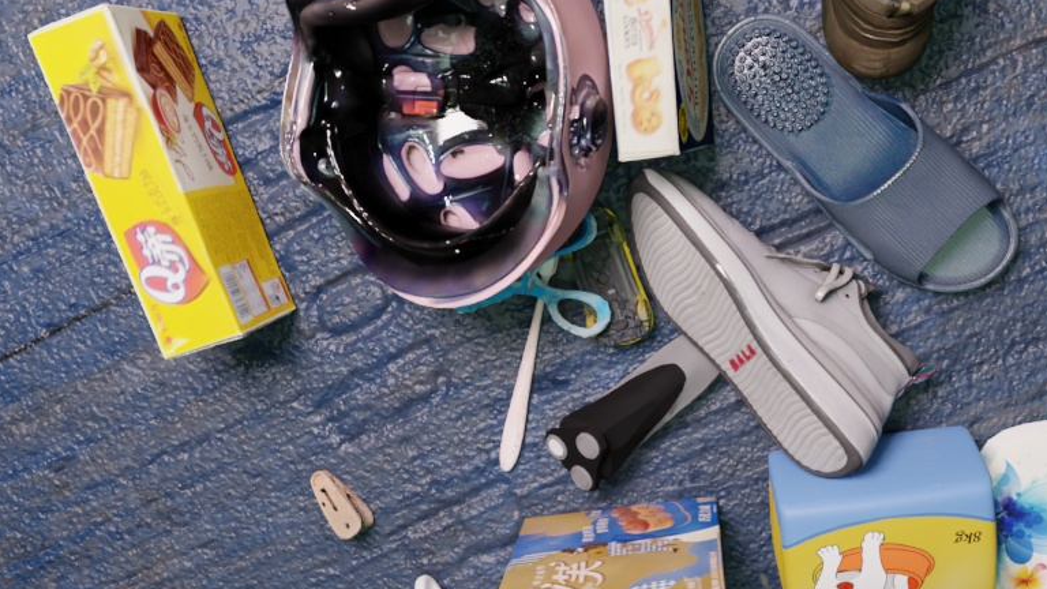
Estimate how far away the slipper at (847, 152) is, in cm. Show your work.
Edge pixels: (729, 31), (995, 280)
True size across the view: about 25.5 cm
Apparent size = sqrt((995 - 729)^2 + (280 - 31)^2) = 364 px
Focal length: about 1250 px
Depth = focal length * true size / apparent size = 1250 * 25.5 / 364 = 87.6 cm
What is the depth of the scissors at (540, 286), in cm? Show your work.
Edge pixels: (461, 312), (593, 215)
True size across the view: about 12.0 cm
Apparent size = sqrt((593 - 461)^2 + (312 - 215)^2) = 164 px
Depth = focal length * true size / apparent size = 1250 * 12.0 / 164 = 91.5 cm
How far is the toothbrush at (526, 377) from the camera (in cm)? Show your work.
Edge pixels: (547, 260), (505, 472)
True size across the view: about 16.5 cm
Apparent size = sqrt((547 - 505)^2 + (472 - 260)^2) = 216 px
Depth = focal length * true size / apparent size = 1250 * 16.5 / 216 = 95.5 cm
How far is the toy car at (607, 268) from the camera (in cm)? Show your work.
Edge pixels: (592, 208), (641, 341)
True size across the view: about 10.5 cm
Apparent size = sqrt((641 - 592)^2 + (341 - 208)^2) = 142 px
Depth = focal length * true size / apparent size = 1250 * 10.5 / 142 = 92.4 cm
